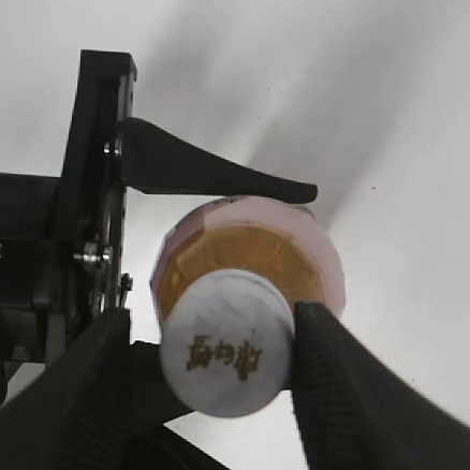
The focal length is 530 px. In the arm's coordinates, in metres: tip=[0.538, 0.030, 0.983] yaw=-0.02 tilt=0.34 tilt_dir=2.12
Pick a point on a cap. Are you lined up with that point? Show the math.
Cap: at (226, 358)
Spot straight below the gripper: (211, 345)
Offset right in the image: about 0.005 m
Offset up in the image: about 0.002 m
Image right, in the arm's axes = (cos(yaw), sin(yaw)) = (cos(-0.02), sin(-0.02)) = (1.000, -0.020)
Image up, in the arm's axes = (-sin(yaw), cos(yaw)) = (0.020, 1.000)
Move = offset right * image right + offset up * image up = 0.005 * (1.000, -0.020) + 0.002 * (0.020, 1.000) = (0.005, 0.002) m
Target = tip + move = (0.538, 0.030) + (0.005, 0.002) = (0.543, 0.032) m
Length of the move = sqrt(0.005^2 + 0.002^2) = 0.005 m
Lined up (within 0.02 m)? 0.005 < 0.02, so yes
